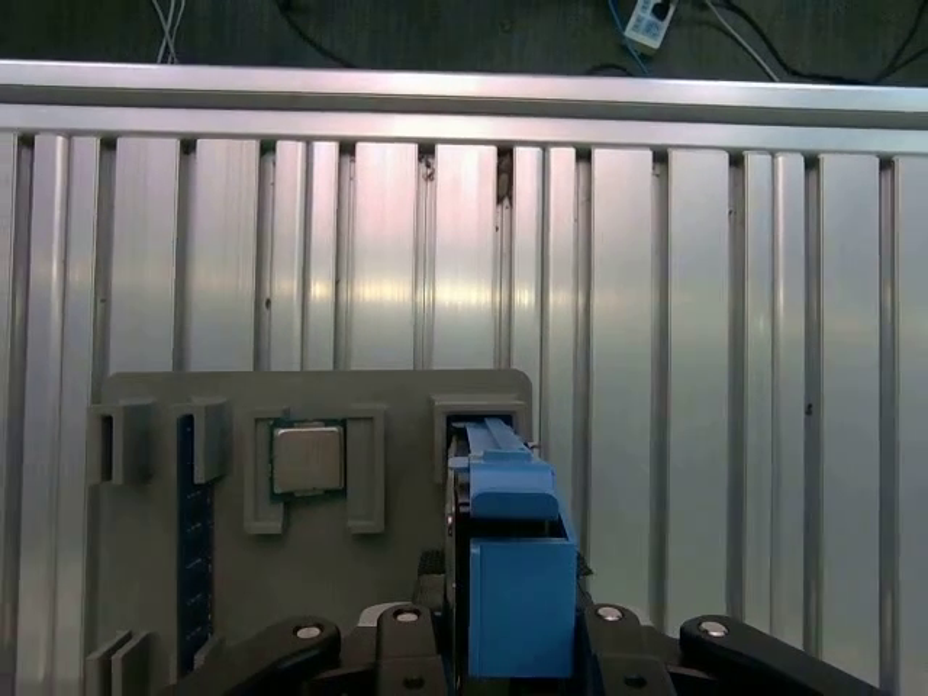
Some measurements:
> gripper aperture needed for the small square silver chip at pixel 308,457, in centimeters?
about 3.2 cm
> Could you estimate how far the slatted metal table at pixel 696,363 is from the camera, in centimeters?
about 29.2 cm
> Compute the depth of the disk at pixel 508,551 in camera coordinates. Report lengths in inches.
about 4.6 in
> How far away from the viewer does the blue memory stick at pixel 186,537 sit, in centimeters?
about 25.3 cm
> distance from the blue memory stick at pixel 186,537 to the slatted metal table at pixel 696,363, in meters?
about 0.257 m
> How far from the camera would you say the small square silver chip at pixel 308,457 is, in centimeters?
about 26.8 cm
